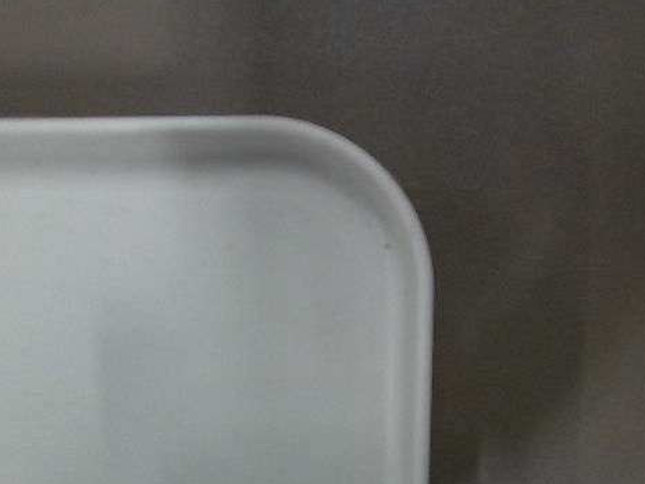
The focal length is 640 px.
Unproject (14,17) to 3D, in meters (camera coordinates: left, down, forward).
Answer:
(0.073, -0.053, 0.160)

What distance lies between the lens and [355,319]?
0.161 meters

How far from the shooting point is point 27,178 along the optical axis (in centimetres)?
16.2

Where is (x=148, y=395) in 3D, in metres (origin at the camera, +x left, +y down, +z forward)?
(0.044, 0.039, 0.164)

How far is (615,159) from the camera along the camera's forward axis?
6.03 inches

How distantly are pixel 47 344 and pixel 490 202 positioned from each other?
0.116 m

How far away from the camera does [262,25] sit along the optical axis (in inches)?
6.15

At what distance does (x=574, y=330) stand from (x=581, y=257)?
18 millimetres

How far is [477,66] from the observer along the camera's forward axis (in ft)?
0.504

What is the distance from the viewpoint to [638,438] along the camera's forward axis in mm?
159

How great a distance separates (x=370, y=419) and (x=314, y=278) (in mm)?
39

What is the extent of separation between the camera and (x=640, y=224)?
154 mm

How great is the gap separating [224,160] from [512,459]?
0.346 ft

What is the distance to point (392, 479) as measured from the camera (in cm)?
16.2

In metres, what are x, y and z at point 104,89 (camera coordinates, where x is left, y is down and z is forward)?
(0.052, -0.037, 0.160)

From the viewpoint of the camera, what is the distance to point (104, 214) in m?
0.161

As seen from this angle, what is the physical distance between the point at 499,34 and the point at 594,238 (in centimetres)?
5.4

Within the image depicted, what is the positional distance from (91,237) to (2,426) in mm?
54
